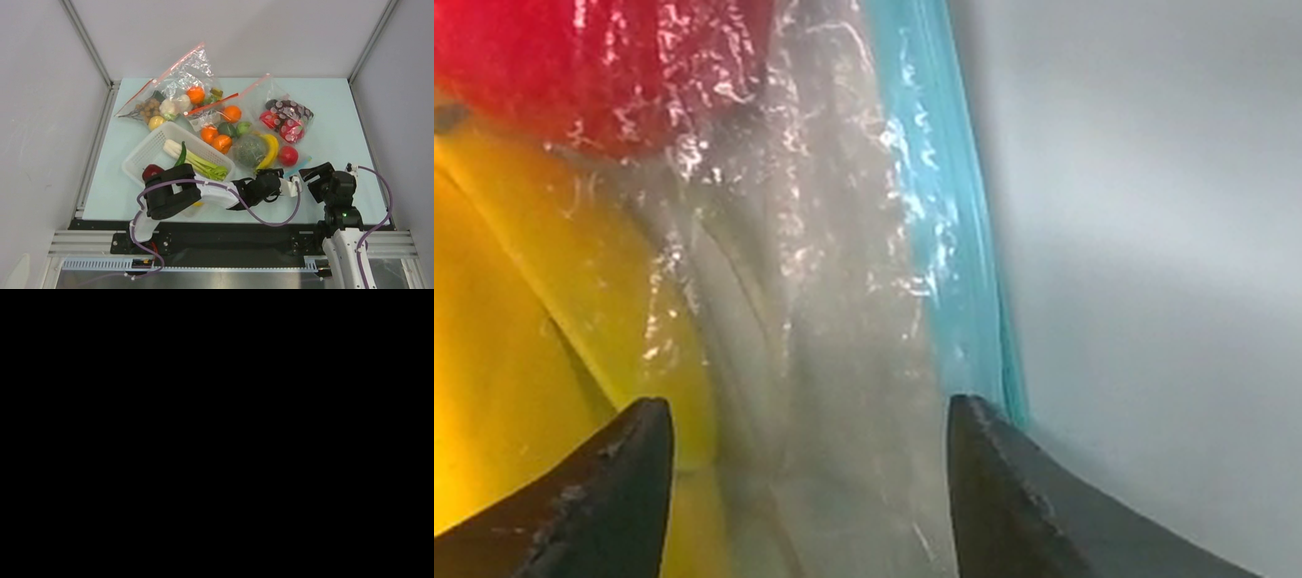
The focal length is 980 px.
### How far away along the pointing direction is the strip at column 947, row 199 from the gripper fingertips? Give it in cm.
2.7 cm

### Which way is the strip at column 947, row 199 from the gripper, left or right?
right

